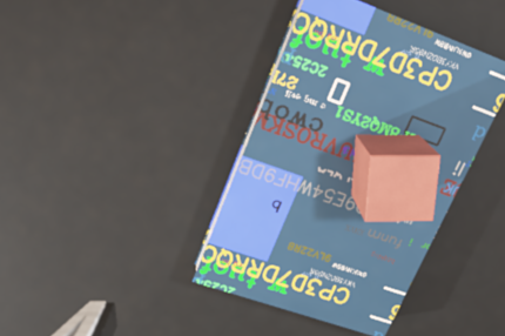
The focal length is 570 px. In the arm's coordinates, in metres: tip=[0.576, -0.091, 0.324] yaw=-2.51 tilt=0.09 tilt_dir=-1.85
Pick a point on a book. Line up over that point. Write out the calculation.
Book: pixel (308, 157)
Going straight down, the gripper lands at: (258, 67)
Offset right in the picture ≈ 0.038 m
Offset up in the picture ≈ -0.064 m
Picture right, in the arm's axes = (cos(yaw), sin(yaw)) = (cos(-2.51), sin(-2.51)) = (-0.807, -0.590)
Picture up, in the arm's axes = (-sin(yaw), cos(yaw)) = (0.590, -0.807)
Move = offset right × picture right + offset up × picture up = 0.038 × (-0.807, -0.590) + (-0.064) × (0.590, -0.807) = (-0.068, 0.029) m
New position = tip + move = (0.576, -0.091) + (-0.068, 0.029) = (0.508, -0.062) m
Length of the move = √((-0.068)² + 0.029²) = 0.074 m
Lined up already (within 0.02 m)? 0.074 ≥ 0.02, so no
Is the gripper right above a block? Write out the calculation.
Block: pixel (394, 178)
Going straight down, the gripper lands at: (258, 67)
Offset right in the picture ≈ 0.091 m
Offset up in the picture ≈ -0.062 m
Picture right, in the arm's axes = (cos(yaw), sin(yaw)) = (cos(-2.51), sin(-2.51)) = (-0.807, -0.590)
Picture up, in the arm's axes = (-sin(yaw), cos(yaw)) = (0.590, -0.807)
Move = offset right × picture right + offset up × picture up = 0.091 × (-0.807, -0.590) + (-0.062) × (0.590, -0.807) = (-0.110, -0.004) m
New position = tip + move = (0.576, -0.091) + (-0.110, -0.004) = (0.466, -0.095) m
Length of the move = √((-0.110)² + (-0.004)²) = 0.110 m
Lined up (within 0.02 m)? 0.110 ≥ 0.02, so no
